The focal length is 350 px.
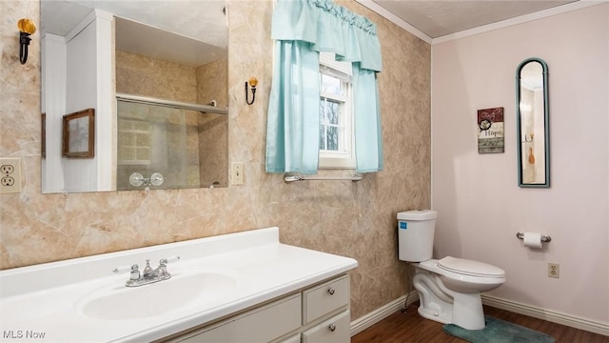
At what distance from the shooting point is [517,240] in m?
2.90

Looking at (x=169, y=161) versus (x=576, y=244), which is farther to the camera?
(x=576, y=244)

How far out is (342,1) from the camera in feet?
7.82

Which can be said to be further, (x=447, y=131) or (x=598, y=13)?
(x=447, y=131)

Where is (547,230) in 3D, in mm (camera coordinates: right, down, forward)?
(1948, 469, 2764)

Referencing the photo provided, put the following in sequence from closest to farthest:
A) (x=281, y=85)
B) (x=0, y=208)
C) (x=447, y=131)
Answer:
1. (x=0, y=208)
2. (x=281, y=85)
3. (x=447, y=131)

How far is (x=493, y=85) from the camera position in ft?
9.97

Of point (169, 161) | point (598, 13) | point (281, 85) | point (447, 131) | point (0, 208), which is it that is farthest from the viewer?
point (447, 131)

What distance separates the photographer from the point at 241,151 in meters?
1.76

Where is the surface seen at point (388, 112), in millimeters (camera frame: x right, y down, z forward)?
(687, -477, 2814)

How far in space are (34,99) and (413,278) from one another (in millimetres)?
2822

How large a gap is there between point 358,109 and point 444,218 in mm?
1643

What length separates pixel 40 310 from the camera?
3.35 ft

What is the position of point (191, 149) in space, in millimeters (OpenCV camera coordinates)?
(-522, -103, 1596)

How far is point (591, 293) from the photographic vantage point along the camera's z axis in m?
2.59

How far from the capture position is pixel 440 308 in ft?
8.98

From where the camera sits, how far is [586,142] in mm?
2605

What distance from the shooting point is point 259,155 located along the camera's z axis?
1.85m

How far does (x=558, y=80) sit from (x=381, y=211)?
1.73 meters

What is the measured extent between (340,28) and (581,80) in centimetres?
197

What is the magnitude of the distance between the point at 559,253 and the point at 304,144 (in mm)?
2292

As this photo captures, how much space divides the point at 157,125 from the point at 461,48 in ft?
9.48

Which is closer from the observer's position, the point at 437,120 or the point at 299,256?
the point at 299,256
